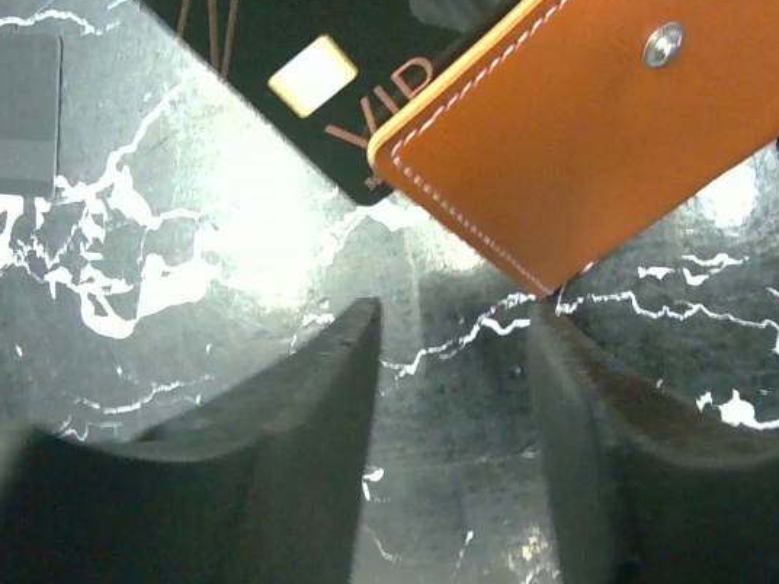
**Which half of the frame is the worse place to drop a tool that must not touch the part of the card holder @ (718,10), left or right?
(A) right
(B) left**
(A) right

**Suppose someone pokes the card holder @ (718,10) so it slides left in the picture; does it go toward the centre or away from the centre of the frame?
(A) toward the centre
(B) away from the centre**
(A) toward the centre

